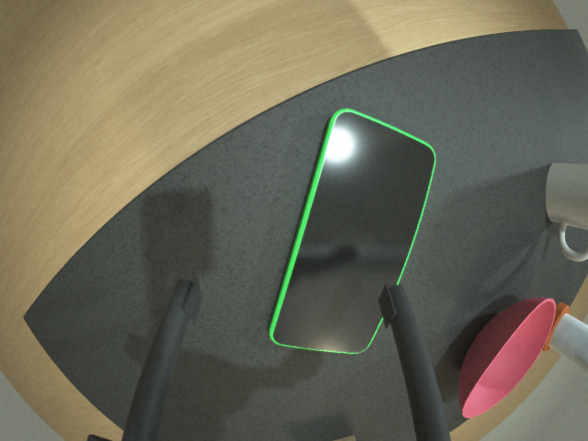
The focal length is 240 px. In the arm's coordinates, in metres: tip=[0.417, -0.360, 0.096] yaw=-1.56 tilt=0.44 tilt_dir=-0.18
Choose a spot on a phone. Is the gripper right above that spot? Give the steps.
Phone: at (352, 234)
Where the gripper would land: (285, 265)
Error right in the image ≈ 0.036 m
Error up in the image ≈ 0.022 m
Image right, in the arm's axes = (cos(yaw), sin(yaw)) = (cos(-1.56), sin(-1.56)) = (0.011, -1.000)
Image up, in the arm's axes = (-sin(yaw), cos(yaw)) = (1.000, 0.011)
Move = error right · image right + error up · image up = 0.036 · (0.011, -1.000) + 0.022 · (1.000, 0.011) = (0.022, -0.036) m
New position = tip + move = (0.417, -0.360) + (0.022, -0.036) = (0.439, -0.396) m
Distance to move = √(0.022² + (-0.036)²) = 0.042 m
Lined up (within 0.02 m)? 0.042 ≥ 0.02, so no
